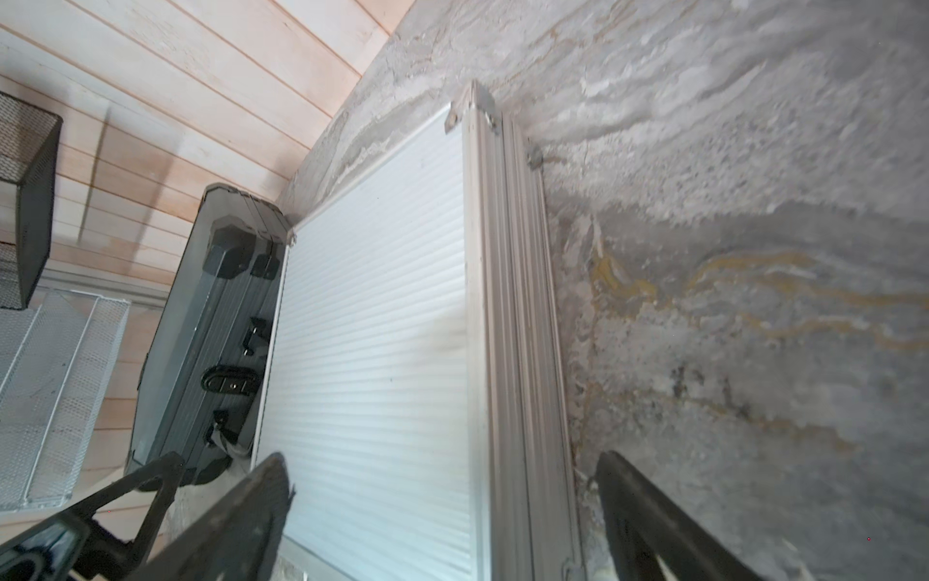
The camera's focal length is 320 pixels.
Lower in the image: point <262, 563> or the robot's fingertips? Point <262, 563> is lower in the image.
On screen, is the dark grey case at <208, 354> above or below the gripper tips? The dark grey case at <208, 354> appears above the gripper tips in the camera image.
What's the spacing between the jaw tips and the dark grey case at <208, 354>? I'd put it at 14.4 in.
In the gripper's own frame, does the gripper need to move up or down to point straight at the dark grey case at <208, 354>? Move the gripper down.
